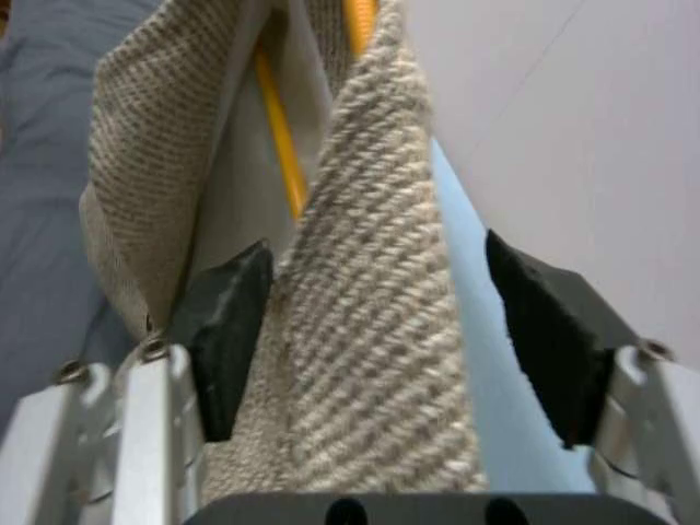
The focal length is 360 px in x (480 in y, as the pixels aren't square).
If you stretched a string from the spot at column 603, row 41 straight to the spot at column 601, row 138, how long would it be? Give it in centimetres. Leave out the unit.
12.3
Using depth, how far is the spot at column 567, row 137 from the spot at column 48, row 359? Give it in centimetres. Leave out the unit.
83.6
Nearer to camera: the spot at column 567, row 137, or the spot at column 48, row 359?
spot at column 48, row 359
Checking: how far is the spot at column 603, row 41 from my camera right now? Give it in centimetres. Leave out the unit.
59.2
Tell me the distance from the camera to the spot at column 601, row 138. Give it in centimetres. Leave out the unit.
59.1
